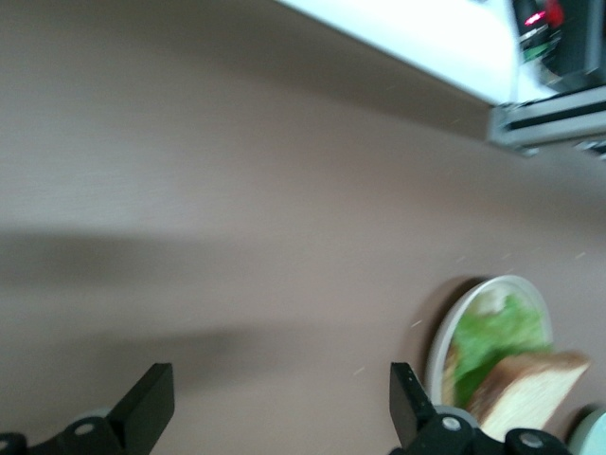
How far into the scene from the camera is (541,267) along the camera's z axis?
1.527ft

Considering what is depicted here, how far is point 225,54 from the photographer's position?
0.25 m

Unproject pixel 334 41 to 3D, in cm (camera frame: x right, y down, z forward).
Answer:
(2.3, -15.4, 29.6)

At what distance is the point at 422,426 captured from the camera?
11.1 cm

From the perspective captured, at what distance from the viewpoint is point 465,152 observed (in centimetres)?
38.3

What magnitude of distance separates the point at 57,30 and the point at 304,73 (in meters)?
0.16

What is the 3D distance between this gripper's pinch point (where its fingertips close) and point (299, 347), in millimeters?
128

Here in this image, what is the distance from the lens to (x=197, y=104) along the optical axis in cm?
24.3

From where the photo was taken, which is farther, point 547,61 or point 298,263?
point 547,61

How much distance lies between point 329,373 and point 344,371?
0.051 feet

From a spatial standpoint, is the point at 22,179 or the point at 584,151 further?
the point at 584,151

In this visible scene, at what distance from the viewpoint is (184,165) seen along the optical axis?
0.24 metres

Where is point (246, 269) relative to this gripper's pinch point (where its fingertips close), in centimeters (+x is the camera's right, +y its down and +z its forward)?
(-3.2, -3.5, 10.0)

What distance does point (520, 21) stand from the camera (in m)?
0.40

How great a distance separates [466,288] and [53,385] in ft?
1.20

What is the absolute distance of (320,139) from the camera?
293 mm

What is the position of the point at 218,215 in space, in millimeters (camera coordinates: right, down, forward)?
(-60, -11, 253)

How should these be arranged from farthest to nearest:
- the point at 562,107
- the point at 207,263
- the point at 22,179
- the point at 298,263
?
the point at 562,107 > the point at 298,263 > the point at 207,263 > the point at 22,179

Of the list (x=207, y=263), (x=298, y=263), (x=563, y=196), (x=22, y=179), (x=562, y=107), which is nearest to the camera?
(x=22, y=179)

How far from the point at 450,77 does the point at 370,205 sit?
0.16m

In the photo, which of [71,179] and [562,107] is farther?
[562,107]

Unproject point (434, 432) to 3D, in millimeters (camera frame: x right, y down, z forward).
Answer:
(35, 55, 100)

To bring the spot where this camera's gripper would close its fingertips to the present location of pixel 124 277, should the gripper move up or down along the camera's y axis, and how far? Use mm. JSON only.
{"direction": "up", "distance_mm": 34}

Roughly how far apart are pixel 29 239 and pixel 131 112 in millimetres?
92

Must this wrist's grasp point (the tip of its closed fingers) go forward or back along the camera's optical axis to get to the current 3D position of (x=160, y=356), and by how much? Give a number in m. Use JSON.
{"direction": "forward", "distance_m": 0.071}

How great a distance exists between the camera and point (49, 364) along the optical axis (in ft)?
0.67

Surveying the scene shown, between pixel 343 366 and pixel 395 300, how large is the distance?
7.8cm
